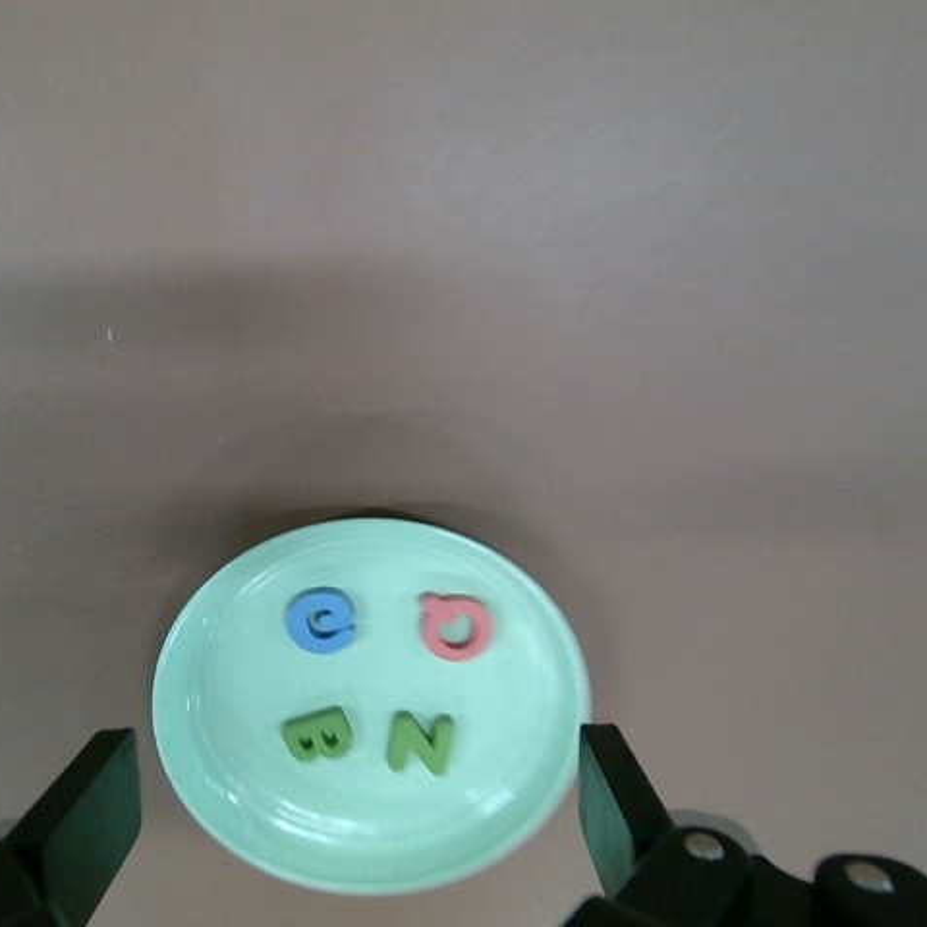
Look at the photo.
Straight-line distance, gripper fingertips to the green plate at (375,744)? A rough figure will do.
22 cm.
Straight-line distance, gripper fingertips to the green letter at (431,744)? A rough figure will do.
21 cm.
